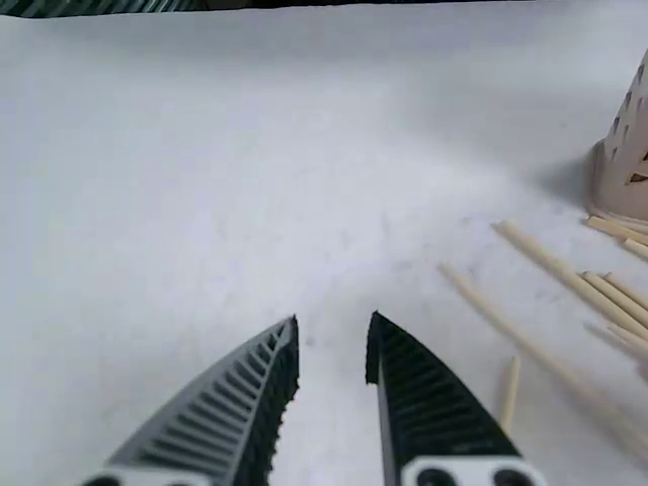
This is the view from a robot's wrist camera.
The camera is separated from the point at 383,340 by five inches.
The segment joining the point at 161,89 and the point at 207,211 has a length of six inches.
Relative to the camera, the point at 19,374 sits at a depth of nine inches.
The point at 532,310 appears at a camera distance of nine inches.
